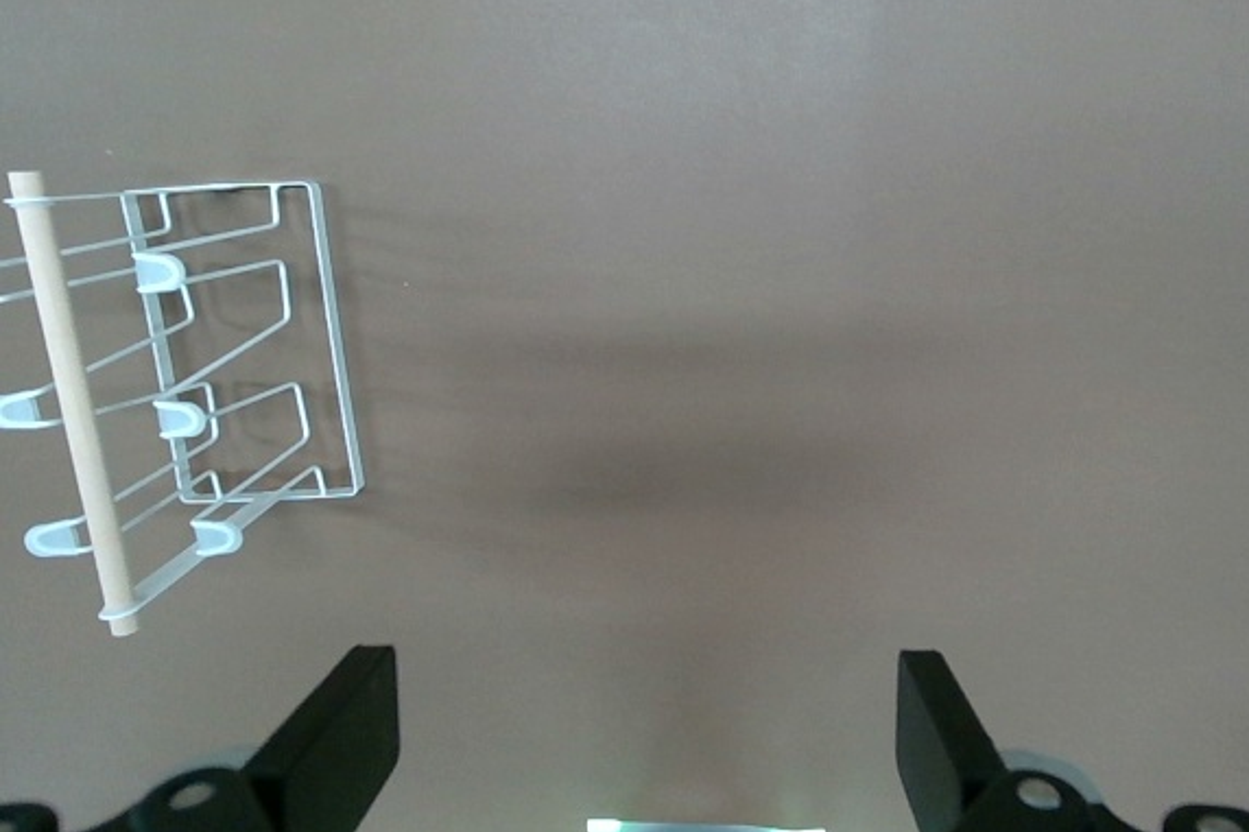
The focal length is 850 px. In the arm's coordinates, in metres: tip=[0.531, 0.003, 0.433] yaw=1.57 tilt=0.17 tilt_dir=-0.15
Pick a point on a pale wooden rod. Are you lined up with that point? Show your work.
Pale wooden rod: at (68, 409)
Spot straight below the gripper: (706, 267)
Offset right in the picture ≈ -0.321 m
Offset up in the picture ≈ -0.032 m
Picture right, in the arm's axes = (cos(yaw), sin(yaw)) = (cos(1.57), sin(1.57)) = (0.001, 1.000)
Picture up, in the arm's axes = (-sin(yaw), cos(yaw)) = (-1.000, 0.001)
Move = offset right × picture right + offset up × picture up = -0.321 × (0.001, 1.000) + (-0.032) × (-1.000, 0.001) = (0.032, -0.321) m
Target = tip + move = (0.531, 0.003) + (0.032, -0.321) = (0.563, -0.318) m
Length of the move = √(0.032² + (-0.321)²) = 0.323 m
Lined up (within 0.02 m)? 0.323 ≥ 0.02, so no
